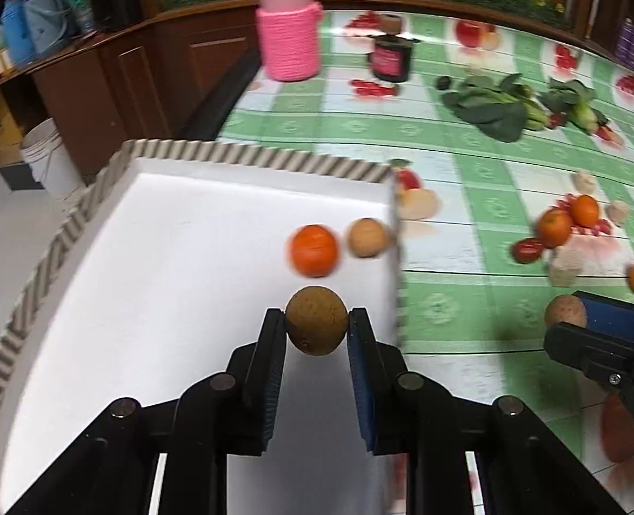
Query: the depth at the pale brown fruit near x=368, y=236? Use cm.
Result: 21.2 centimeters
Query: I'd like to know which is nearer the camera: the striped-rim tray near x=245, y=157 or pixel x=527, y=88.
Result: the striped-rim tray near x=245, y=157
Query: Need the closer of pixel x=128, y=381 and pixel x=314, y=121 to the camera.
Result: pixel x=128, y=381
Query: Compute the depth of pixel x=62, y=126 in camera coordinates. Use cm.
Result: 112.8 centimeters
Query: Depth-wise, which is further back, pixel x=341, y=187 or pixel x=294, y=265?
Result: pixel x=341, y=187
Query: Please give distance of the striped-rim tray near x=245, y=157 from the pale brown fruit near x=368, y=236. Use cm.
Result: 11.3 centimeters
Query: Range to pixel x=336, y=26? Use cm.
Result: 46.9 centimeters
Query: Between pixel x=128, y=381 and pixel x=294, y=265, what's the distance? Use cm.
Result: 12.7 centimeters
